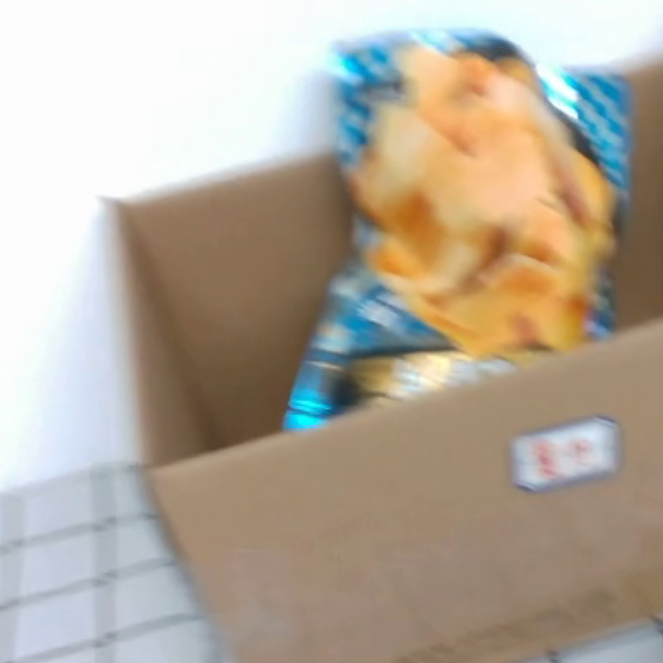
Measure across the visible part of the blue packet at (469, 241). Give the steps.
Actual size ≈ 12.0 cm
Endpoints: (354, 226), (605, 260)
Size in the image = √((605 - 354)² + (260 - 226)²) = 253 px
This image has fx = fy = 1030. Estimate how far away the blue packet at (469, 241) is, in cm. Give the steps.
Distance = focal length · actual size / size in the image = 1030 · 12.0 / 253 = 48.9 cm
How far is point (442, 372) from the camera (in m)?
0.455
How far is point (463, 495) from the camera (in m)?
0.368
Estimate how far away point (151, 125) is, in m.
0.486
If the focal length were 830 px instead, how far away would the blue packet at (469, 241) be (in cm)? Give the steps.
Distance = focal length · actual size / size in the image = 830 · 12.0 / 253 = 39.4 cm
